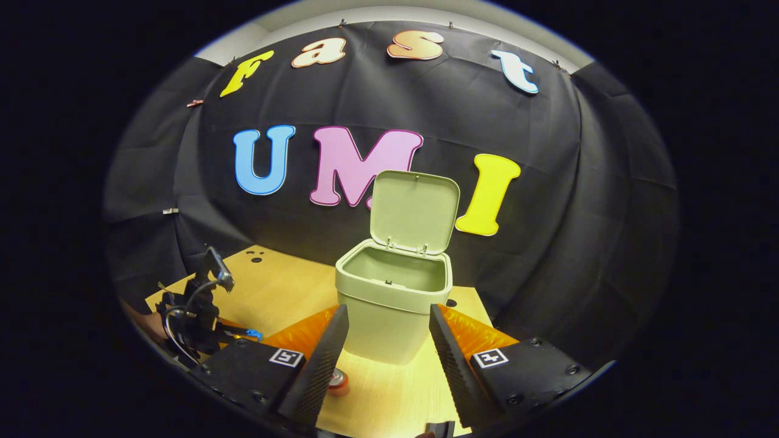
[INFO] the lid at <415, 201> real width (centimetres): 18.6
